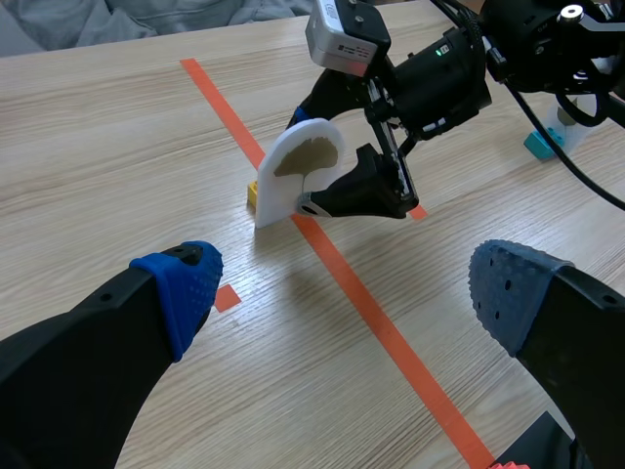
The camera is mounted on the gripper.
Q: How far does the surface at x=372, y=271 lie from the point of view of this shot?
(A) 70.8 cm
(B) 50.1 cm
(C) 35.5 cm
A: C
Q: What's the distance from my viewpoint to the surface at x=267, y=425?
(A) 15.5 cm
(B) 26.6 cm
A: B
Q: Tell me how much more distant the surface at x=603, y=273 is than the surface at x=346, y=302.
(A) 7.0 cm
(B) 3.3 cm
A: A
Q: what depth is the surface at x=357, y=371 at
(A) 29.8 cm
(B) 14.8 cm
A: A
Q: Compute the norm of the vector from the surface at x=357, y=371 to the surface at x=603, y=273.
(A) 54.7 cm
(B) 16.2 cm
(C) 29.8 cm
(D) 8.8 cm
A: C
